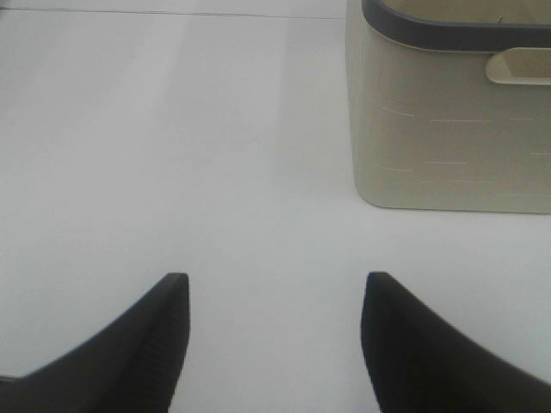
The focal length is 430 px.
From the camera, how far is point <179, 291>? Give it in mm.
~105 mm.
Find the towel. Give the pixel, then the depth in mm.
Towel not visible.
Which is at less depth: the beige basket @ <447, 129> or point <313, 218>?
The beige basket @ <447, 129>.
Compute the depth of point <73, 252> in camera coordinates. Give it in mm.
~407 mm.
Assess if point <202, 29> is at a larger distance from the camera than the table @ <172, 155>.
Yes.
